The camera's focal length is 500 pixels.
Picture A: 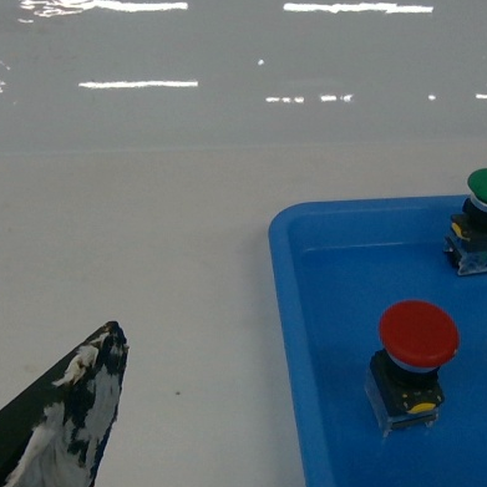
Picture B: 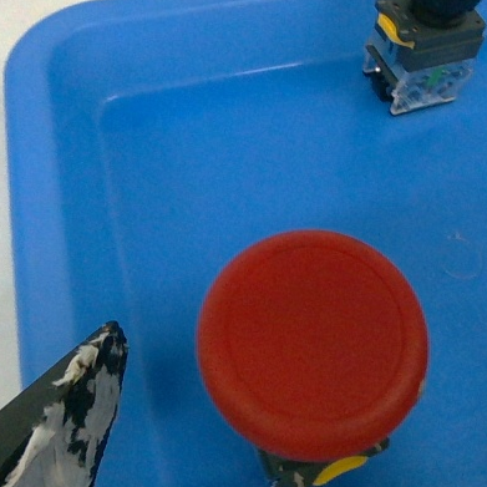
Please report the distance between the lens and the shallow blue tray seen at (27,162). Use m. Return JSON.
{"estimate_m": 0.147}
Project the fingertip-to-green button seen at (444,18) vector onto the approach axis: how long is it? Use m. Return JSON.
{"estimate_m": 0.115}
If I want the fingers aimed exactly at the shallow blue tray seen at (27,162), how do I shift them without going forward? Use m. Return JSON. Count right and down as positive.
{"right_m": -0.087, "down_m": -0.012}
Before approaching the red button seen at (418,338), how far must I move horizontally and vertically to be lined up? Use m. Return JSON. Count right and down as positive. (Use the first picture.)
{"right_m": 0.052, "down_m": 0.096}
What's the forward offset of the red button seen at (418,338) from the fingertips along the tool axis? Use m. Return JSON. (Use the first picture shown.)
{"estimate_m": 0.102}
